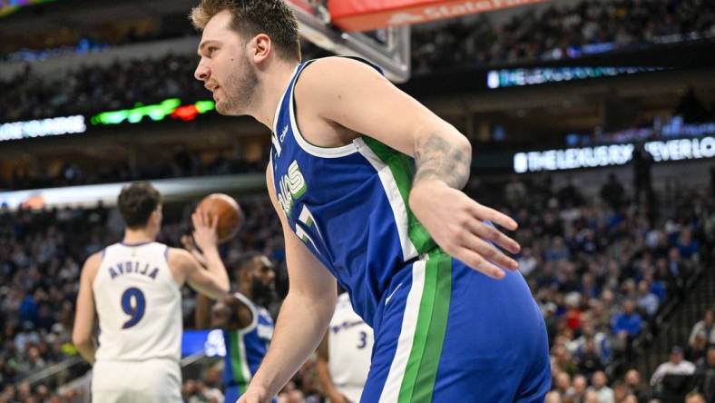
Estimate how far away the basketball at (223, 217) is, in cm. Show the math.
Edge pixels: (208, 194), (233, 237)
Actual size ≈ 30.9 cm
Size in pixels = √((233 − 208)² + (237 − 194)²) = 50 px
Focal length ≈ 920 px
Depth = focal length × actual size / size in pixels = 920 × 30.9 / 50 = 568.6 cm
